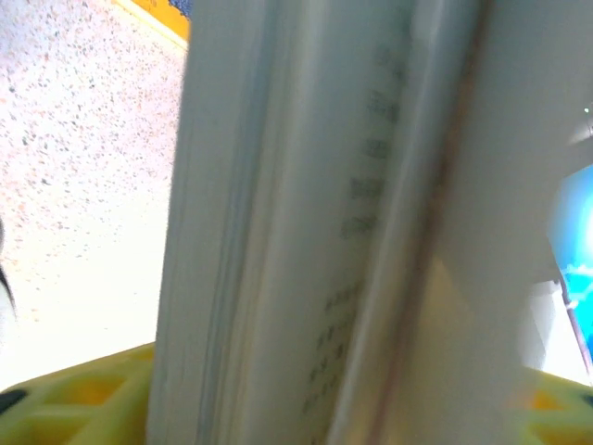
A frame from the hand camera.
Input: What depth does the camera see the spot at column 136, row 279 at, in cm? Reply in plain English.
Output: From where the picture was taken, the spot at column 136, row 279 is about 37.4 cm away.
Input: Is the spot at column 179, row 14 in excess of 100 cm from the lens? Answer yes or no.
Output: No.
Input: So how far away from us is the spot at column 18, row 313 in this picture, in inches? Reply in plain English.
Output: Along the camera's viewing axis, the spot at column 18, row 313 is 10.3 in out.
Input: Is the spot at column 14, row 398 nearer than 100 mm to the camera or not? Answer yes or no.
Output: Yes.
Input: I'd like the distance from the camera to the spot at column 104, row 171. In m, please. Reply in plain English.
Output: From where the picture was taken, the spot at column 104, row 171 is about 0.336 m away.
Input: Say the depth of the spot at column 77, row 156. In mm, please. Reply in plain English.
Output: The range from the camera to the spot at column 77, row 156 is 308 mm.
